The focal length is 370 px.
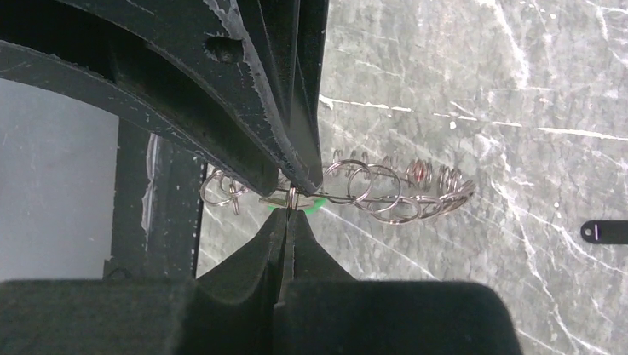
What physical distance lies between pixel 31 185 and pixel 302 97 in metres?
0.509

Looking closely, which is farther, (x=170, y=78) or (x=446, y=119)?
(x=446, y=119)

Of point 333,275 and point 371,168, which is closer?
point 333,275

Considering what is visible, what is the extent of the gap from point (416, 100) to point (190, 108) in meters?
0.304

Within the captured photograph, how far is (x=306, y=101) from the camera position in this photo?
0.135 metres

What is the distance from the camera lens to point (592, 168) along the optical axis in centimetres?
34.6

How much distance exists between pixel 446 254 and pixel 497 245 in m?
0.049

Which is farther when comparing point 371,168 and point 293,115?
point 371,168

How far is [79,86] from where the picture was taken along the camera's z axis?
85 millimetres

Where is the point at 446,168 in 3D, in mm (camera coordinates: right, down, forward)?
(132, -9, 372)

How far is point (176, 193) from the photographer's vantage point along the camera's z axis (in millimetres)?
434

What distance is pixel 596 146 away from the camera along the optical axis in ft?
1.126

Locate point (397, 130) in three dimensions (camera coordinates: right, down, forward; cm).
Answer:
(8.4, -4.8, 37.7)

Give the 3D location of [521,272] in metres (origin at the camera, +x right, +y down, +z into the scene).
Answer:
(0.203, 0.094, 0.370)

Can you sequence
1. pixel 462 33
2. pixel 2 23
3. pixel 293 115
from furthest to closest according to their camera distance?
pixel 462 33
pixel 293 115
pixel 2 23

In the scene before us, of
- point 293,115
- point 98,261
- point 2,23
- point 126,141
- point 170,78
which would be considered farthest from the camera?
point 98,261

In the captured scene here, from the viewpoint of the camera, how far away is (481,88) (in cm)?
35.6

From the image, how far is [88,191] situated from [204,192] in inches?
6.37

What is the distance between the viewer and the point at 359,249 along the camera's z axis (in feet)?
1.312

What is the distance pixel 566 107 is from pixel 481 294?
15.22 inches

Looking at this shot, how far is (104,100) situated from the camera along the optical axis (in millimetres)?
93

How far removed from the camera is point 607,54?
33.3 centimetres

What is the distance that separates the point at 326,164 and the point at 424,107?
0.114 metres
